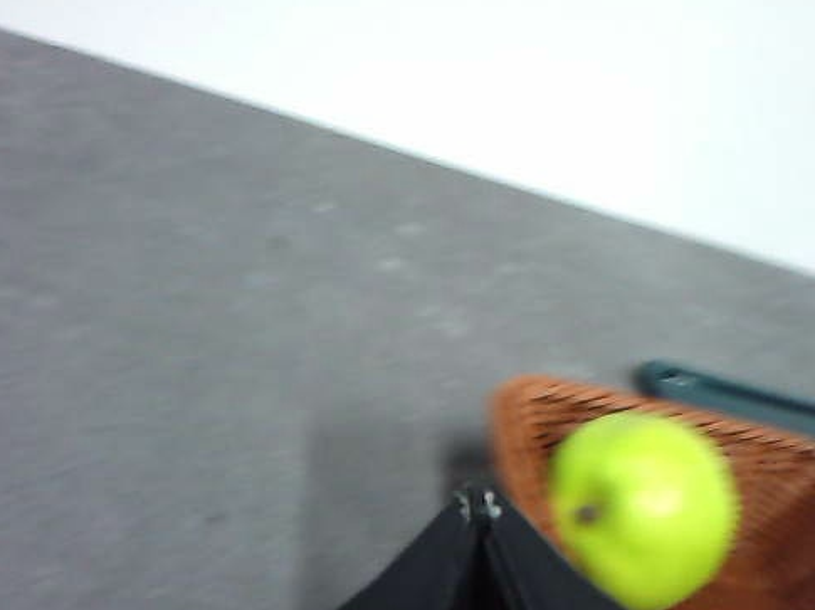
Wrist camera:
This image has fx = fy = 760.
The green apple at (644, 499) is positioned to the gripper's right.
Depth-wise, along the approach, the green apple at (644, 499) lies in front of the fingers by 4.4 inches.
